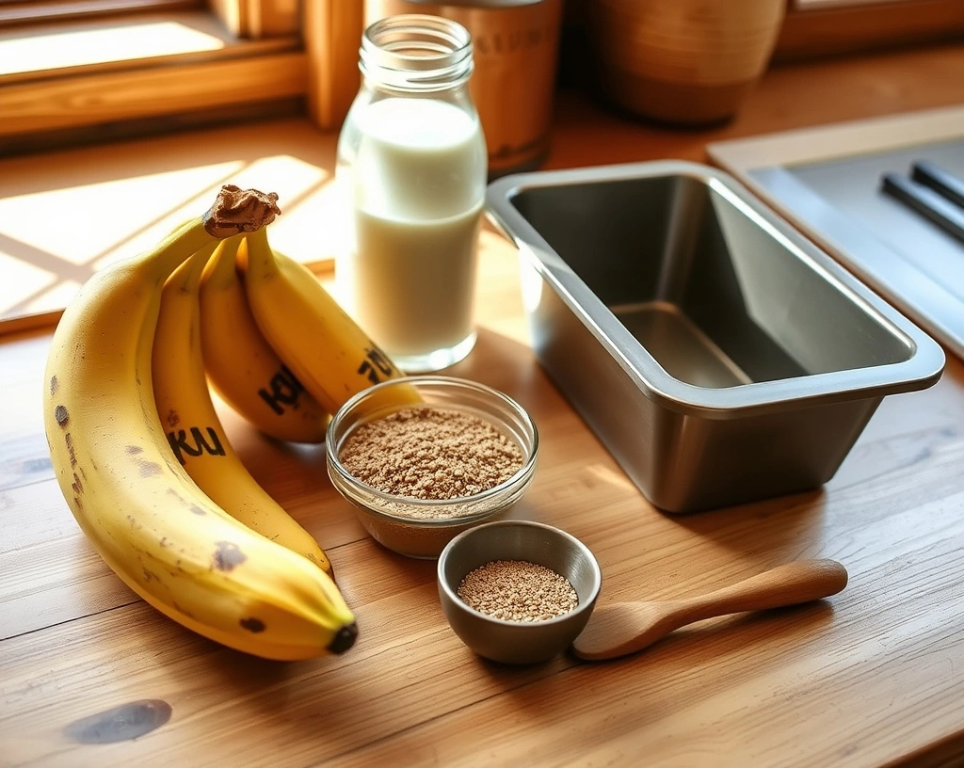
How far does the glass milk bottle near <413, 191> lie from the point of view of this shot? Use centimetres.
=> about 74.5 cm
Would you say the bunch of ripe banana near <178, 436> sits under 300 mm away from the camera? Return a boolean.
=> false
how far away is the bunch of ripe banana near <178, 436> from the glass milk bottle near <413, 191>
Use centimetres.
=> about 16.0 cm
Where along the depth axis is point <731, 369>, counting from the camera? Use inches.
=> about 33.4 in
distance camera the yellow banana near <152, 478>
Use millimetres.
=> about 630 mm
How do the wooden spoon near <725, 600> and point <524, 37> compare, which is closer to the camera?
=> the wooden spoon near <725, 600>
